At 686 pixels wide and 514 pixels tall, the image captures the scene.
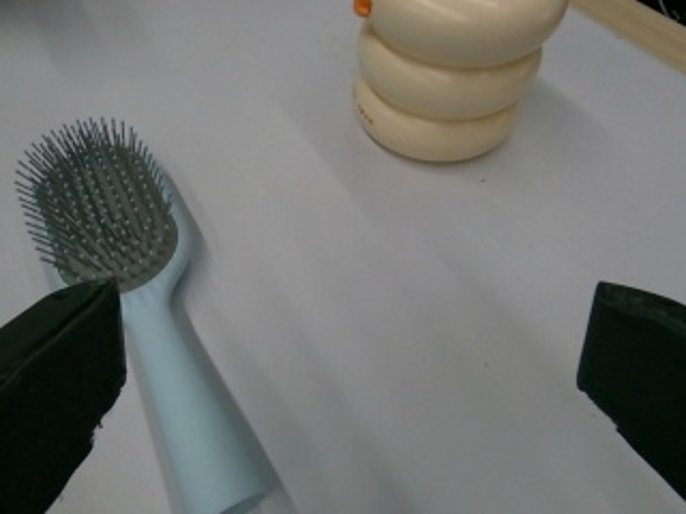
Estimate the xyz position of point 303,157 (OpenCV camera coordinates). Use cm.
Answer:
(-2.5, -6.3, 29.3)

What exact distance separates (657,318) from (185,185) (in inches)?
9.98

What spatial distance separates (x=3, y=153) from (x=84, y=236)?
128 mm

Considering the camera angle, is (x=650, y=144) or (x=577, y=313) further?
(x=650, y=144)

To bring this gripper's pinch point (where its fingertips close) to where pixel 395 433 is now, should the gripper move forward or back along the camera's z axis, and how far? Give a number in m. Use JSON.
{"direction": "forward", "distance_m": 0.092}

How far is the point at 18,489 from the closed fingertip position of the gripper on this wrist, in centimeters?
7.4

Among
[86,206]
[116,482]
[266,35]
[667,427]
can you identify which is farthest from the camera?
[266,35]

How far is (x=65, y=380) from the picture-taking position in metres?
0.066

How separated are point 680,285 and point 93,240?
0.299 meters

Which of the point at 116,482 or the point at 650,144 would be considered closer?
the point at 116,482

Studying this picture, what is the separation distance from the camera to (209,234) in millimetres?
257

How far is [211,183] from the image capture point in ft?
0.912

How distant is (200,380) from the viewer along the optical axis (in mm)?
199

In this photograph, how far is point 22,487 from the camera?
58mm

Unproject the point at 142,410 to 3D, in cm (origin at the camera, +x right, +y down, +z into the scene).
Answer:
(-9.0, 6.9, 20.3)

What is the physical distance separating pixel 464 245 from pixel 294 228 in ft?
0.308

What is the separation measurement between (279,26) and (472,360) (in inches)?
11.73

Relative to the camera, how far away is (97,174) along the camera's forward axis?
24.0cm

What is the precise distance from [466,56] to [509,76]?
3.2cm

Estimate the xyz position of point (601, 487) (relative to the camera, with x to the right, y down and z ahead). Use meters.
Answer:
(0.105, 0.094, 0.199)

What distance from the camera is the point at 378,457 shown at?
19.9 centimetres

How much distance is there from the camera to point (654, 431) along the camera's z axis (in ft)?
0.247

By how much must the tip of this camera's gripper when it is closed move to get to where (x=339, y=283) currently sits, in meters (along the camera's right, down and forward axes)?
(-0.001, 0.007, 0.132)

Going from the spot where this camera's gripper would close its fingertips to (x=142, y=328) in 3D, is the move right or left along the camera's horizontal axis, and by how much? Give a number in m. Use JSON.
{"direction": "left", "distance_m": 0.091}

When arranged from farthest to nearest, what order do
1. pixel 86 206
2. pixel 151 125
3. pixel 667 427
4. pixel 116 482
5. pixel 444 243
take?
pixel 151 125 > pixel 444 243 > pixel 86 206 > pixel 116 482 > pixel 667 427

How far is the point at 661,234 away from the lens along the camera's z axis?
274mm

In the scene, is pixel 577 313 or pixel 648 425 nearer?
pixel 648 425
